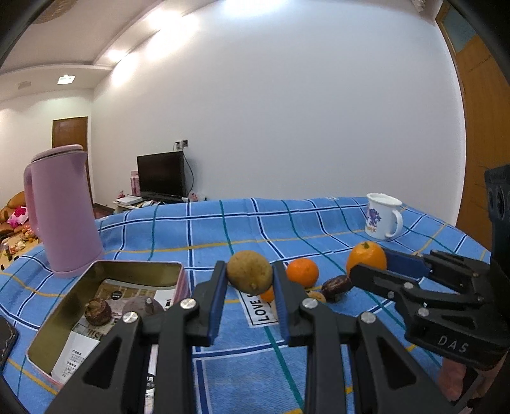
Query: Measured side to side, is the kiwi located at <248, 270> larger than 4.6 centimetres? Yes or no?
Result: no
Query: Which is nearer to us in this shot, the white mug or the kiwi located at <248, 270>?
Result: the kiwi
